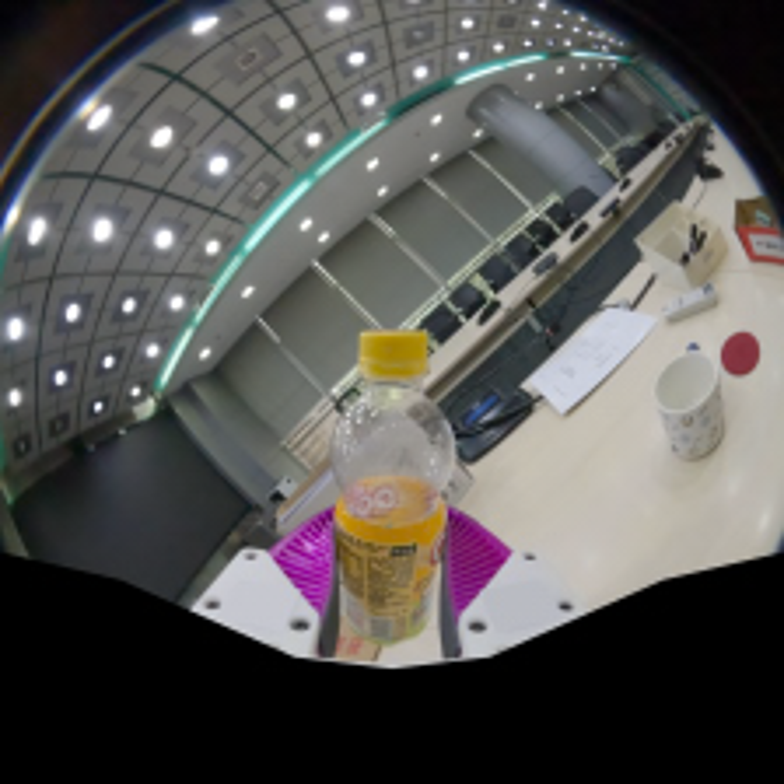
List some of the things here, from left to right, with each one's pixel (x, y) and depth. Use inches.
- black office chair: [442, 323]; 184.6 in
- black office chair: [467, 299]; 188.9 in
- black office chair: [498, 274]; 175.0 in
- black office chair: [523, 250]; 182.0 in
- black office chair: [540, 232]; 186.3 in
- black office chair: [558, 211]; 187.6 in
- black office chair: [579, 201]; 95.6 in
- white paper sheet: [617, 334]; 19.5 in

